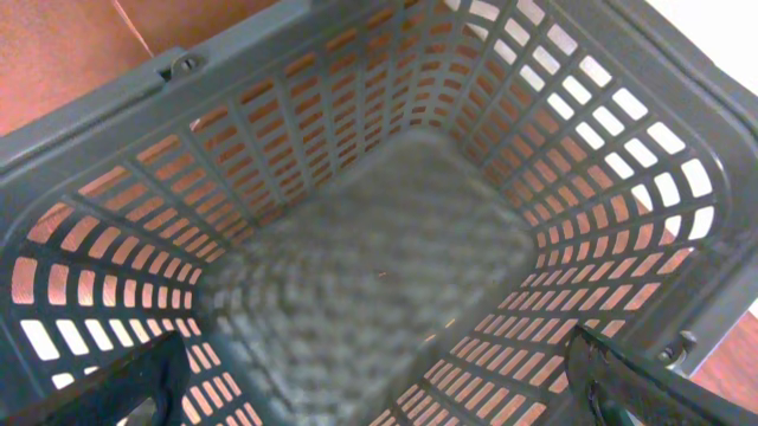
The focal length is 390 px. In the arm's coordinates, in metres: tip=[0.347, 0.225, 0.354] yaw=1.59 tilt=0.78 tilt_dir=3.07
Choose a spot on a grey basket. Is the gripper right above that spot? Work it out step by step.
Grey basket: at (593, 118)
Where the gripper would land: (349, 344)
Error right in the image ≈ 0.185 m
Error up in the image ≈ 0.174 m
Image right, in the arm's axes = (cos(yaw), sin(yaw)) = (cos(1.59), sin(1.59)) = (-0.019, 1.000)
Image up, in the arm's axes = (-sin(yaw), cos(yaw)) = (-1.000, -0.019)
Move = error right × image right + error up × image up = 0.185 × (-0.019, 1.000) + 0.174 × (-1.000, -0.019) = (-0.178, 0.182) m
Target = tip + move = (0.347, 0.225) + (-0.178, 0.182) = (0.169, 0.407) m
Distance to move = √((-0.178)² + 0.182²) = 0.255 m
Lined up (within 0.02 m)? 0.255 ≥ 0.02, so no
